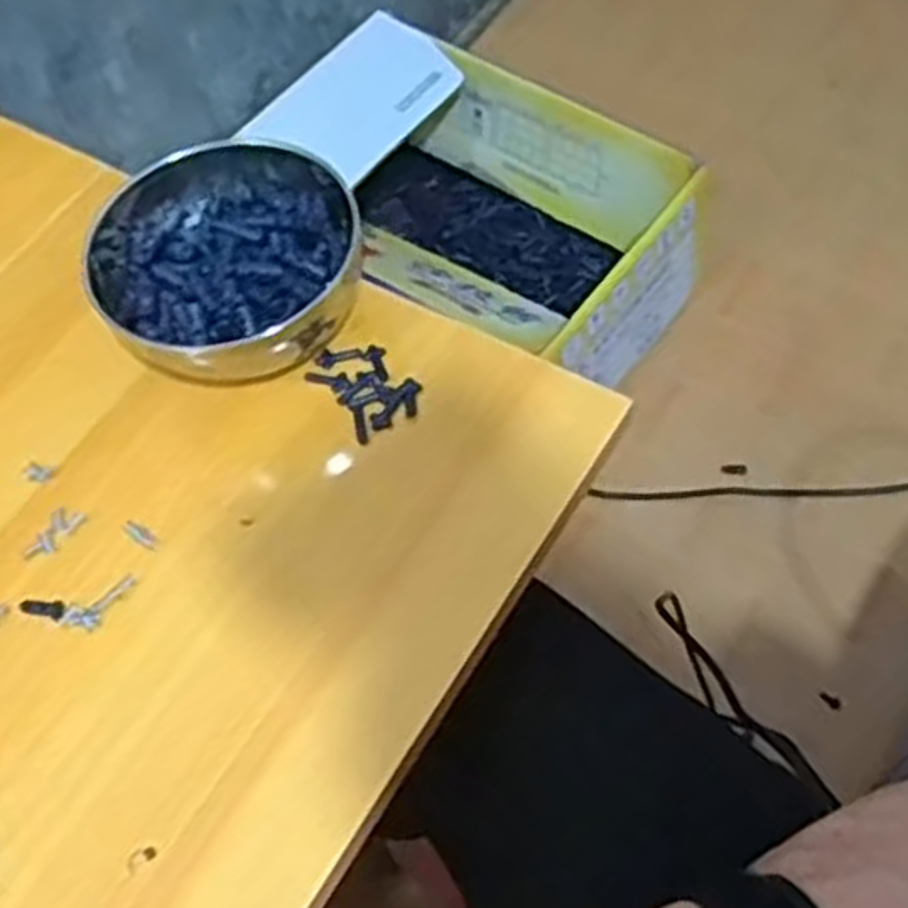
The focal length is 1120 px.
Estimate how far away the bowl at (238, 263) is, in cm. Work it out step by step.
Edge pixels: (83, 259), (362, 259)
Real size ≈ 12.1 cm
Apparent size = 362 − 83 = 279 px
Distance from the camera = focal length × real size / apparent size = 1120 × 12.1 / 279 = 48.6 cm
